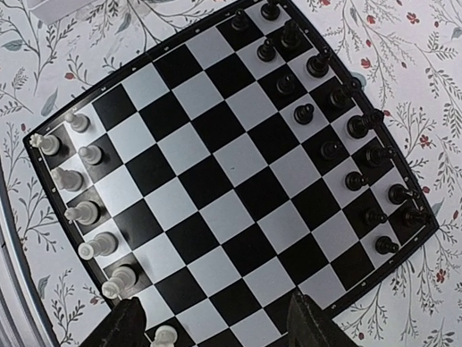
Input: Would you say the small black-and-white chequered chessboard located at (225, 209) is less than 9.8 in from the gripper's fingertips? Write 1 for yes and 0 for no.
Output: 1
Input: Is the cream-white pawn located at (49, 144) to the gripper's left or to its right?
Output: left
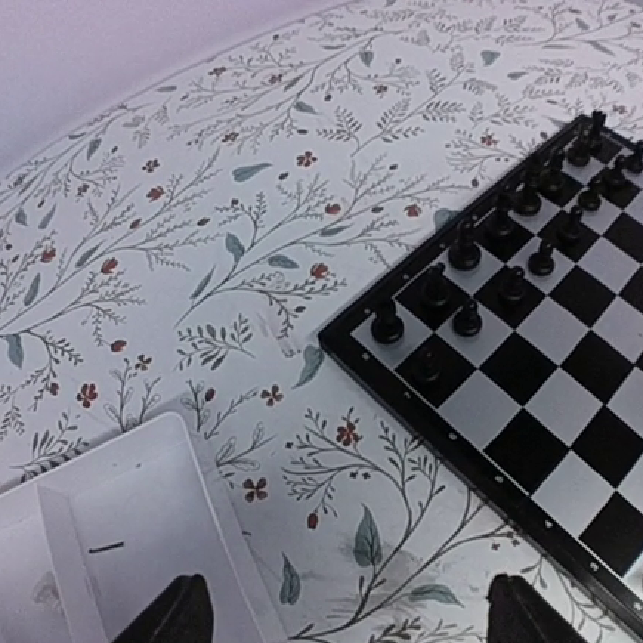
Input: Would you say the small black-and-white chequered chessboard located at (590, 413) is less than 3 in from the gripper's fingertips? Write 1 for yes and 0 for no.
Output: 0
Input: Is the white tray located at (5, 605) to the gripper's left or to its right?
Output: left
